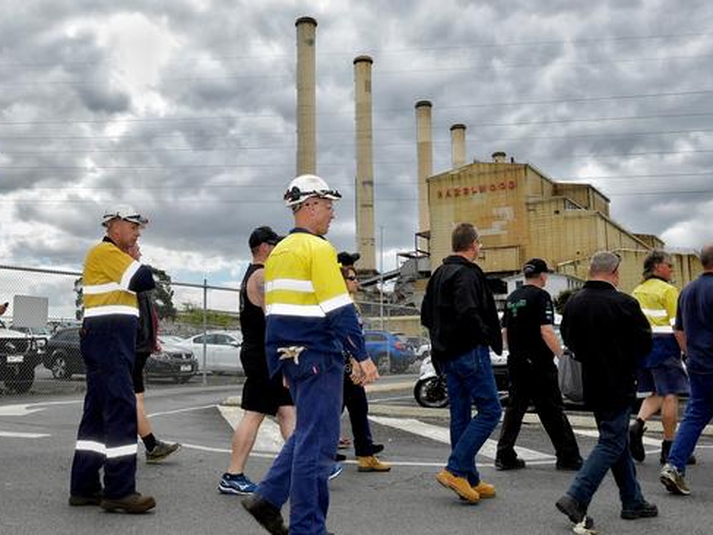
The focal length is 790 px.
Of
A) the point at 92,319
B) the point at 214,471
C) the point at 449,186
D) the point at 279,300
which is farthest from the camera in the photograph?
the point at 449,186

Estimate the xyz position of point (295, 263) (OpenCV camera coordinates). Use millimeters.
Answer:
(-317, -19, 4094)

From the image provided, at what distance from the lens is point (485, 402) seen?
560 cm

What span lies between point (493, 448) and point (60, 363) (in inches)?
398

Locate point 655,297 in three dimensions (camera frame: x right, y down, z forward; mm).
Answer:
(2826, 284, 7621)

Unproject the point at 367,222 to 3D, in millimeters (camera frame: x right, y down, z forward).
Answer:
(832, -3456, 61166)

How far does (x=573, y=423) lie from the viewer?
10.2 metres

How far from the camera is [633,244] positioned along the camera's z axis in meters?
63.0

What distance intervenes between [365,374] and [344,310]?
35 centimetres

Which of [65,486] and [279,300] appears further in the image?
[65,486]

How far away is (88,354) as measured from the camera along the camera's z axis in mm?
4946

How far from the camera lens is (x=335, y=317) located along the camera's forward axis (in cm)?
399

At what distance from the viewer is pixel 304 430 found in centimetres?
400

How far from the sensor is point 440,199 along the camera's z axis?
6515 centimetres

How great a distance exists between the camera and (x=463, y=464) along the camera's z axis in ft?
18.0

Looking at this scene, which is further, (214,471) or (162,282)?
(162,282)

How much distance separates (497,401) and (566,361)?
2649 millimetres

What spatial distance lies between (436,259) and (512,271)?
6.64 m

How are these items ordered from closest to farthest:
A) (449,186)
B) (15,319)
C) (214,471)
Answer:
(214,471)
(15,319)
(449,186)

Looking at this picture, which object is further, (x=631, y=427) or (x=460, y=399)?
(x=631, y=427)

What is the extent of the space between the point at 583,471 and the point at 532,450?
3309 mm

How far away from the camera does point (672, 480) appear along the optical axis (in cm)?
586

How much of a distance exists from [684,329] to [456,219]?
57.6 metres
